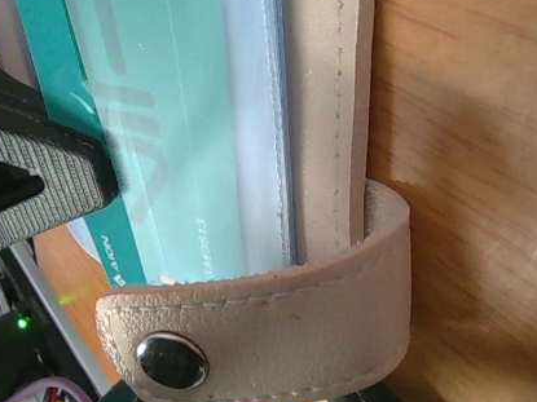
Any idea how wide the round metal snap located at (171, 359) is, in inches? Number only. 0.4
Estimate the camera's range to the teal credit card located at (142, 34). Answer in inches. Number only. 3.7
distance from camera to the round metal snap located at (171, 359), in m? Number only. 0.068
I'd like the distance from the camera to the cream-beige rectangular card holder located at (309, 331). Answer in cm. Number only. 6.7
